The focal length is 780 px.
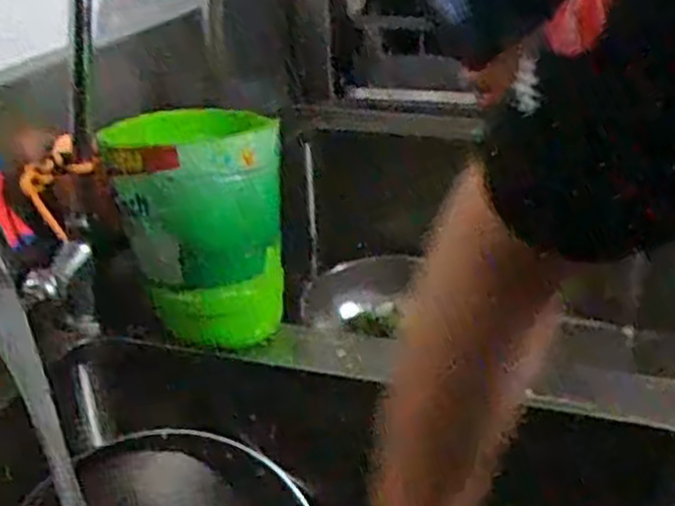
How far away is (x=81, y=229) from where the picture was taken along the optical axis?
63.8 centimetres

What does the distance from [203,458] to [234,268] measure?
17.8 cm

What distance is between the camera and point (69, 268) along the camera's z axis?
2.026 feet

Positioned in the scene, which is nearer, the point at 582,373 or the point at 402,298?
the point at 582,373

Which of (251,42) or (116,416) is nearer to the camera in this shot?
(116,416)

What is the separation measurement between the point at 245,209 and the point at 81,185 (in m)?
0.127

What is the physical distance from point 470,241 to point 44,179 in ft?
1.061

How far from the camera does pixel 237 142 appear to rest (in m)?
0.588

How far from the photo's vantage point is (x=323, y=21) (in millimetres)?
1127

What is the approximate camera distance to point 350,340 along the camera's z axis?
2.084 feet

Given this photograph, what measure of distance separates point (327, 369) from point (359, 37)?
707 mm

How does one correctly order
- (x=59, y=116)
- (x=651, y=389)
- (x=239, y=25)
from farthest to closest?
(x=239, y=25) > (x=59, y=116) > (x=651, y=389)

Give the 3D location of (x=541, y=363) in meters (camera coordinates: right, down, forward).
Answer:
(0.156, 0.085, 0.594)

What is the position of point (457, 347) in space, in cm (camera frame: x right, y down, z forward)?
(9.2, 7.2, 59.6)

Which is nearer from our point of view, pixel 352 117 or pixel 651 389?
pixel 651 389

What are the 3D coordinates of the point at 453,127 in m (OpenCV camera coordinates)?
(0.160, -0.173, 1.072)

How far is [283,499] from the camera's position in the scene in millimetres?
676

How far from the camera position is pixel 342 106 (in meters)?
1.102

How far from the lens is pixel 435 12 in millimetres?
1186

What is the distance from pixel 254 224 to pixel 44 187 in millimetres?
160

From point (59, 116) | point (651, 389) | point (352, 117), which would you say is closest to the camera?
point (651, 389)

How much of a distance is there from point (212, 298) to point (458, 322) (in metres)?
0.190

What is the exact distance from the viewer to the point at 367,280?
111.3cm
